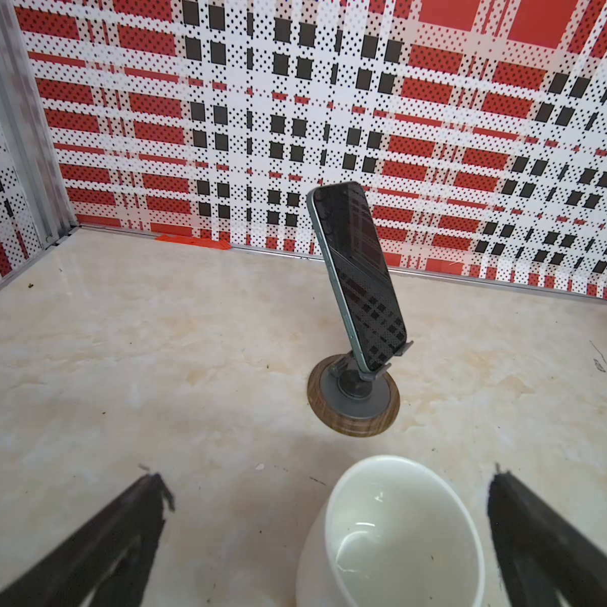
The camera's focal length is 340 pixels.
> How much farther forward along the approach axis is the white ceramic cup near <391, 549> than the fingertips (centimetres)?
7.2 centimetres
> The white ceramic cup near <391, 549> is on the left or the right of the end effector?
right
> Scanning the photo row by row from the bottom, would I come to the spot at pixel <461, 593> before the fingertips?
yes
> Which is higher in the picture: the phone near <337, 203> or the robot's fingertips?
the phone near <337, 203>
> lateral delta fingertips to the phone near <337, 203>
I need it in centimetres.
right by 1.1 centimetres
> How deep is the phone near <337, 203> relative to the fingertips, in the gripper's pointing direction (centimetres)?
21.7 centimetres
